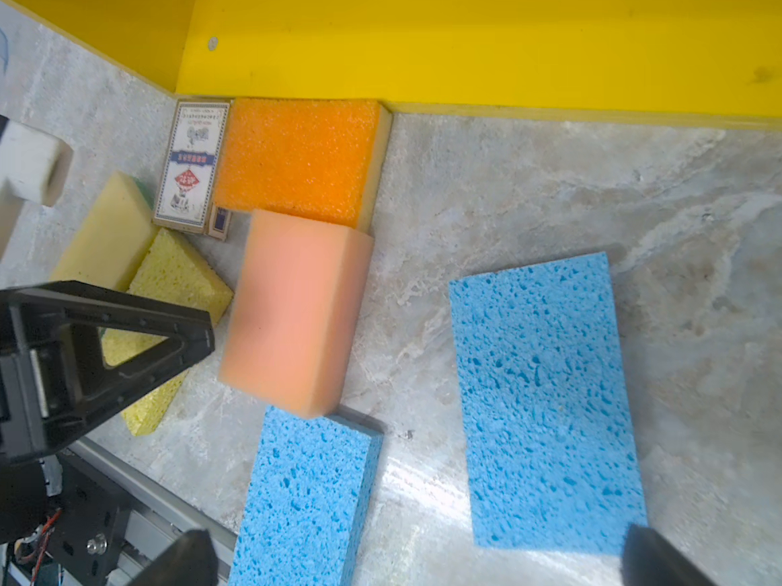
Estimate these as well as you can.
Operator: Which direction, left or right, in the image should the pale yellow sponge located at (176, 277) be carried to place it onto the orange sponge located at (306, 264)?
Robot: right
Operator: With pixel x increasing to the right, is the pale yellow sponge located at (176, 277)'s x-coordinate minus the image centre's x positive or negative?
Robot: negative
